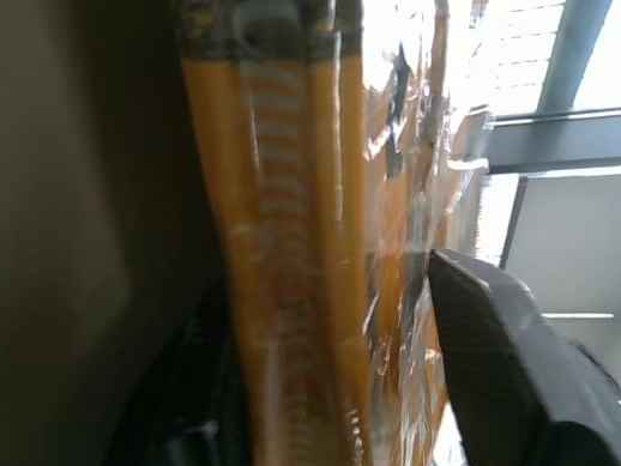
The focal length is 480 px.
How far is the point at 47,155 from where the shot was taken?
6.1 centimetres

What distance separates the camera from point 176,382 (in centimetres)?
6.5

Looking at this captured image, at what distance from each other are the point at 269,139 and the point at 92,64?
2.7 centimetres

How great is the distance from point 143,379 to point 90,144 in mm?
34

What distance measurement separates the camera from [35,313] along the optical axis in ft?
0.200

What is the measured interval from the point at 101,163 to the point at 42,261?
1.6cm

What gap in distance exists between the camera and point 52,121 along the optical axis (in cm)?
6.1

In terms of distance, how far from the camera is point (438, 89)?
10.2 cm

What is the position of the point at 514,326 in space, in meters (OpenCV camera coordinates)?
(0.030, 0.014, 0.069)

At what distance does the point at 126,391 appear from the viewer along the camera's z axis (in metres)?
0.069

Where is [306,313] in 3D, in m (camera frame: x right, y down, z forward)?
(-0.001, 0.011, 0.067)

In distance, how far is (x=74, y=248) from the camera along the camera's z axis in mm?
65

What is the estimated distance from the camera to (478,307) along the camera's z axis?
2.98 inches

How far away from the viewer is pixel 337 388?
7.2 centimetres

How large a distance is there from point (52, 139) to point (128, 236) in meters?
0.017

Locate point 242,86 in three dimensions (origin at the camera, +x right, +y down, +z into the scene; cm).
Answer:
(-0.9, -1.9, 6.1)
